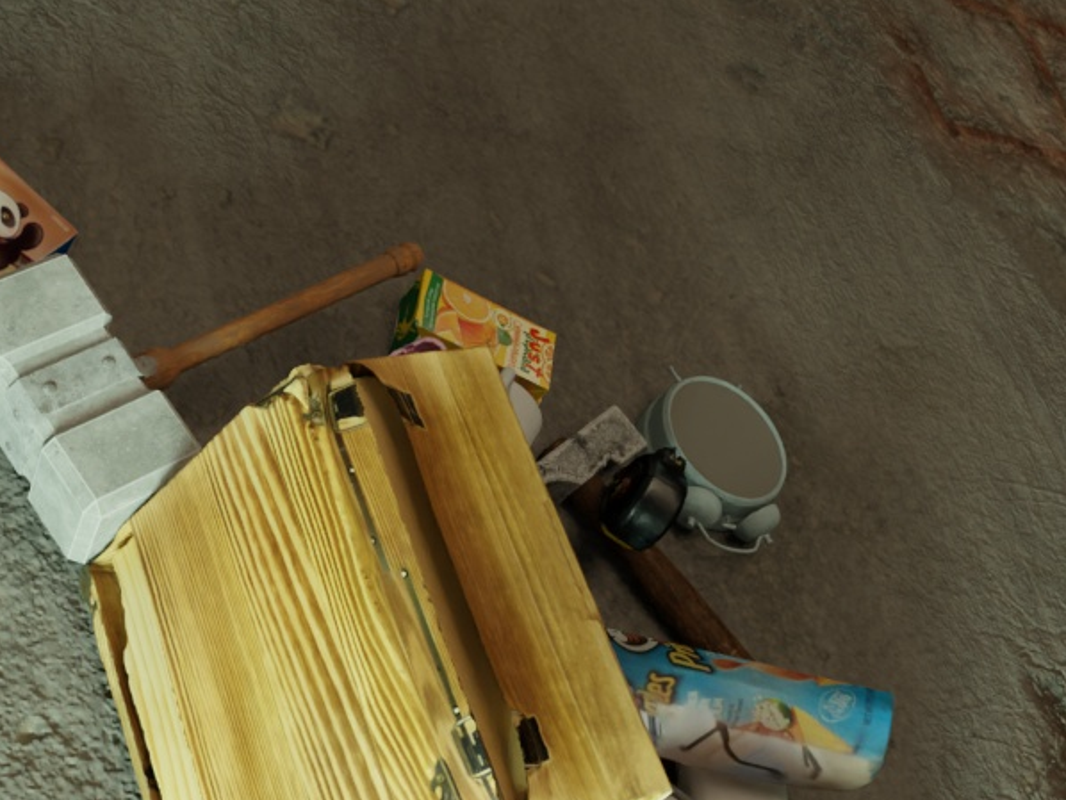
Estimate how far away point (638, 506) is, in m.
1.142
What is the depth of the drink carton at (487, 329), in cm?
123.1
